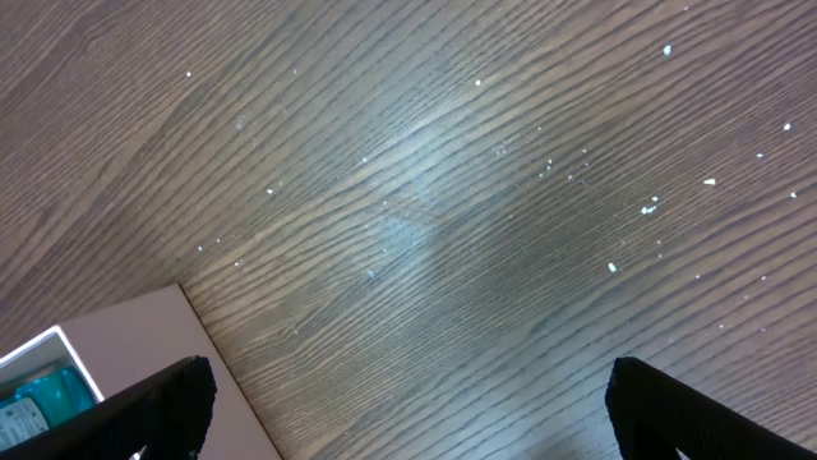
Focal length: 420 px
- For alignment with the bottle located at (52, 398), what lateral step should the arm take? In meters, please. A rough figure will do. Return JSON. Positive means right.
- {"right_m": -0.29}
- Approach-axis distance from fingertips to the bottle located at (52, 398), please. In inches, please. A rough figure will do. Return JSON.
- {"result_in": 7}
